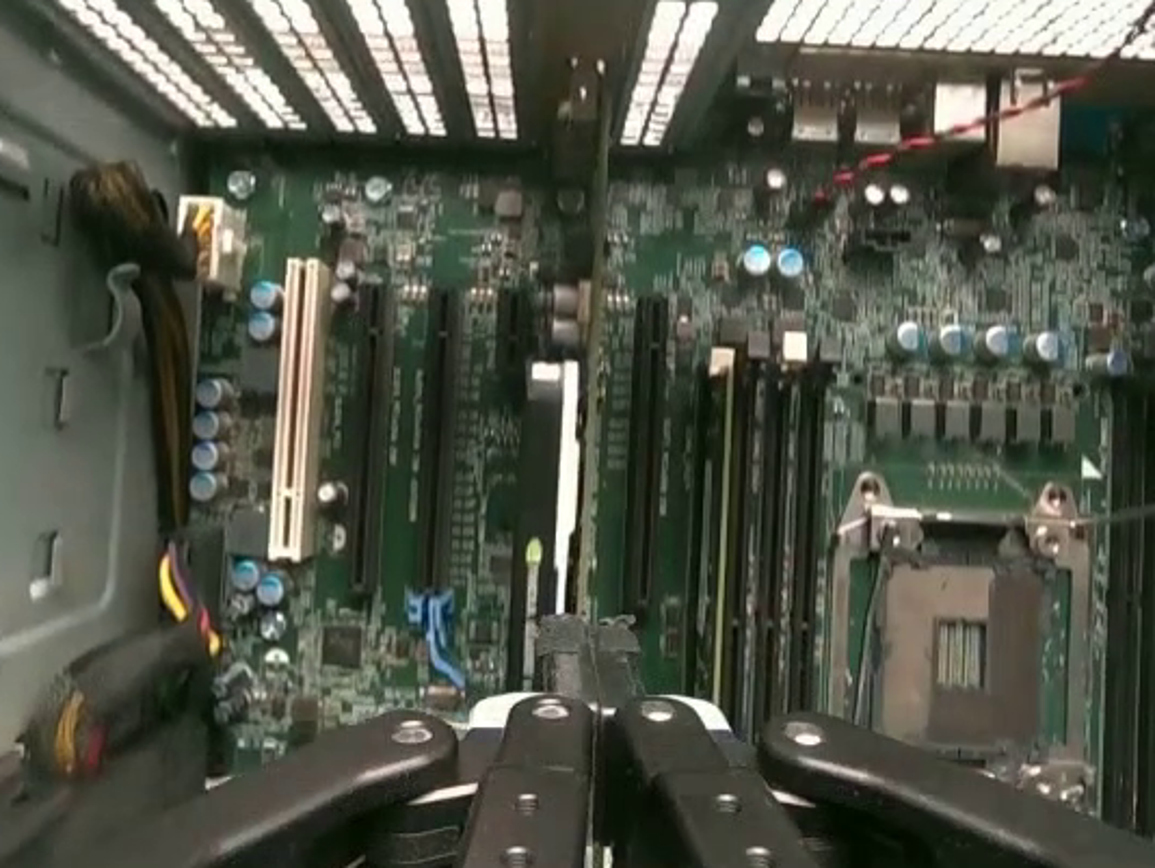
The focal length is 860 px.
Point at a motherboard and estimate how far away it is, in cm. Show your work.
Location: (794, 442)
Opposite edges: (198, 452), (1110, 466)
Size in pixels = √((1110 - 198)² + (466 - 452)²) = 912 px
True size ≈ 27.0 cm
Depth = focal length × true size / size in pixels = 860 × 27.0 / 912 = 25.5 cm
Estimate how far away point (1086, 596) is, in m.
0.25
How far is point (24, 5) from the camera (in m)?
0.17
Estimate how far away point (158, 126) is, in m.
0.24
